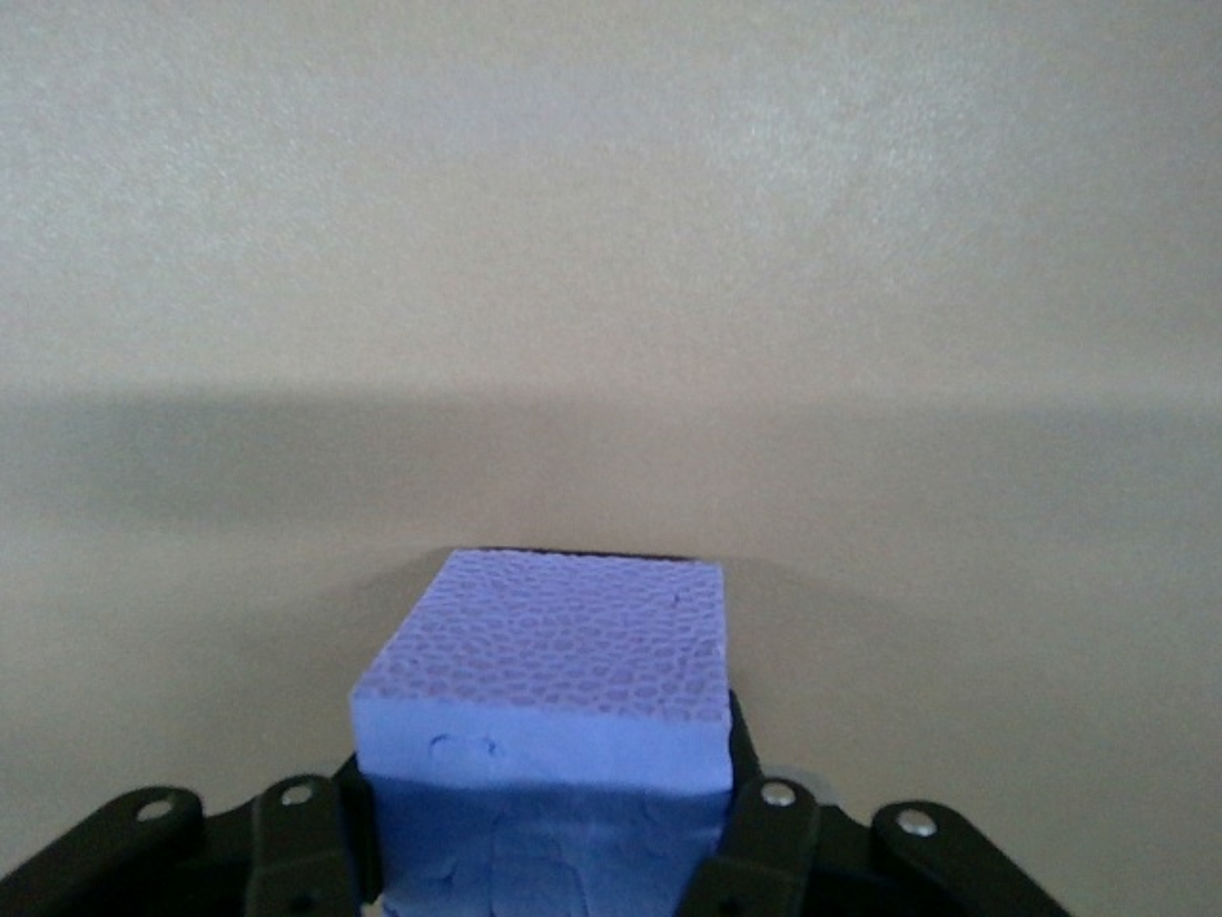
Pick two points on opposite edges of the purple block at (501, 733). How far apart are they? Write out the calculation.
Real size ≈ 5.8 cm
Endpoints: (356, 733), (726, 733)
Size in the image = 726 - 356 = 370 px
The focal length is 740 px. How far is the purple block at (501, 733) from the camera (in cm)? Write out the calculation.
Depth = focal length · real size / size in the image = 740 · 5.8 / 370 = 11.6 cm
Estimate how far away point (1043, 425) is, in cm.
16.3
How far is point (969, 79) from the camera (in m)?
0.147
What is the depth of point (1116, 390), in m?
0.162
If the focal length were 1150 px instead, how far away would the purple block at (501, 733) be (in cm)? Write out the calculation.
Depth = focal length · real size / size in the image = 1150 · 5.8 / 370 = 18.0 cm
